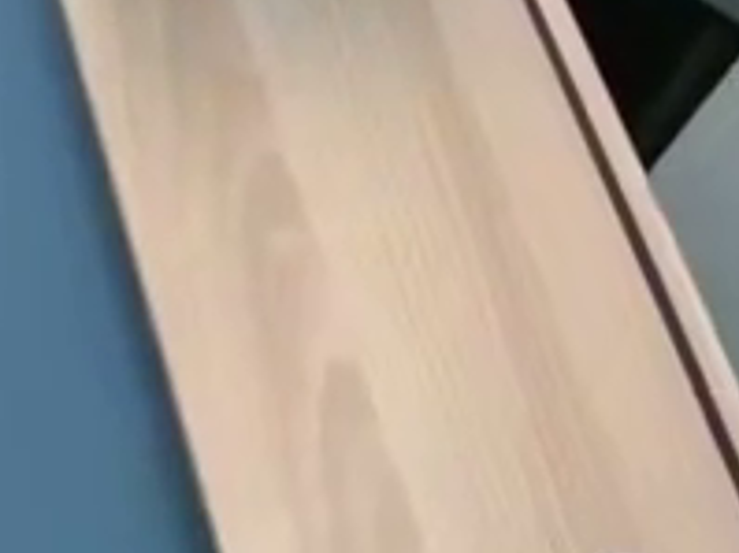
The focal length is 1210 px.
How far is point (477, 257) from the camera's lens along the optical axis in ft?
1.620

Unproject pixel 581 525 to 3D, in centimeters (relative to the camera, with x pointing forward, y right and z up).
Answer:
(45.2, 7.6, -9.2)

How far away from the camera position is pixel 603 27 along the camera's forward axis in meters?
1.098

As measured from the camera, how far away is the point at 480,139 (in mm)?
520

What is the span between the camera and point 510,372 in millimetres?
474

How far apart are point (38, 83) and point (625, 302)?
27.0cm

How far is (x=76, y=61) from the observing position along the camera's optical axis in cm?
50.5

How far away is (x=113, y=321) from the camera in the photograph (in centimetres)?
49.5

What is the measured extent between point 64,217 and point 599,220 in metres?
0.222

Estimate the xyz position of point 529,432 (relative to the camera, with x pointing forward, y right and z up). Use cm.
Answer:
(46.4, 5.8, -6.0)

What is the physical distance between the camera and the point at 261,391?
0.450 m

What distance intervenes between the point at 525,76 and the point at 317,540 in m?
0.226

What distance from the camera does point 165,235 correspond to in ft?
1.550

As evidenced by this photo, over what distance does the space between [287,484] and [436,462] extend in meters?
0.056

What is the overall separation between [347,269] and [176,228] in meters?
0.069

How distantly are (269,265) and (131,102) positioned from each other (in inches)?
3.61

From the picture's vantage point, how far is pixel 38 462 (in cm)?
46.1

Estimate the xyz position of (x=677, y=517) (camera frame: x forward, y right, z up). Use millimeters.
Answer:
(461, 112, -90)
